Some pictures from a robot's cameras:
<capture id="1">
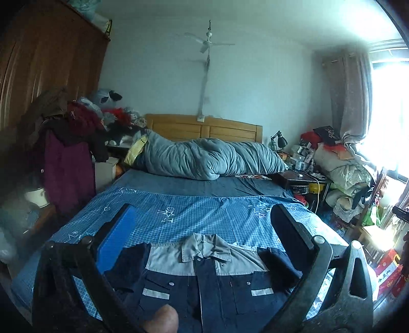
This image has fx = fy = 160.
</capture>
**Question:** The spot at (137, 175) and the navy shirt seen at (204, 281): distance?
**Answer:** 109.4cm

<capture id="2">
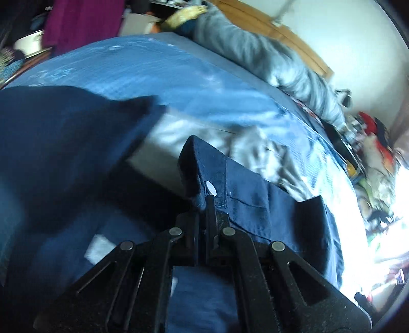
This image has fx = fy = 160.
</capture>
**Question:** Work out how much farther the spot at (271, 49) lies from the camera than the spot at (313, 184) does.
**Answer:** 32.4cm

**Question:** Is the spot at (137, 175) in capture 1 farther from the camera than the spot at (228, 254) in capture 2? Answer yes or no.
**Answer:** yes

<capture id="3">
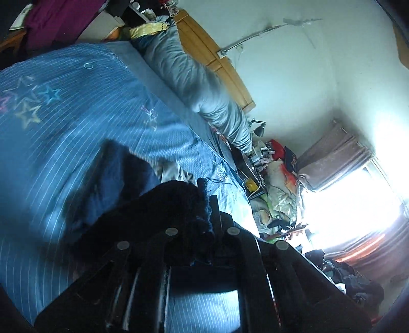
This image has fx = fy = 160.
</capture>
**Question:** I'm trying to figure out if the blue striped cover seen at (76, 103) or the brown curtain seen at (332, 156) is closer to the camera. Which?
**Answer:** the blue striped cover

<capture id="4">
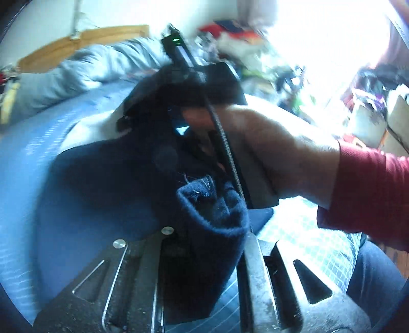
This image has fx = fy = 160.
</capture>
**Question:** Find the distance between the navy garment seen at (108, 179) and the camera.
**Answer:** 22.0cm

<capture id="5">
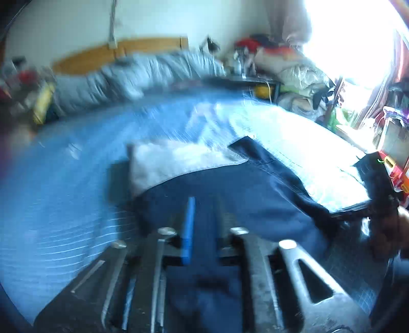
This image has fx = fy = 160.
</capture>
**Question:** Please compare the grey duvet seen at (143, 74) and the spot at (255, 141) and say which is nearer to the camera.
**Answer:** the spot at (255, 141)

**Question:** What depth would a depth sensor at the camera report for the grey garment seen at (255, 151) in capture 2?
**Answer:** 28.2cm

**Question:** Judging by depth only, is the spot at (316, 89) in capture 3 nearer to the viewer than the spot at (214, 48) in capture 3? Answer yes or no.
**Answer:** no

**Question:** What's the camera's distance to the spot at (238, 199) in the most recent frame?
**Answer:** 22.6cm

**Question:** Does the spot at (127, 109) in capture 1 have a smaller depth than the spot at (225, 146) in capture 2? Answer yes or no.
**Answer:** no

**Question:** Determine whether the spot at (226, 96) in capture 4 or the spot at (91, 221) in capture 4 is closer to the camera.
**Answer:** the spot at (226, 96) in capture 4

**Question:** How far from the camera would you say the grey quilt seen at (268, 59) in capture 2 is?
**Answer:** 69.6cm

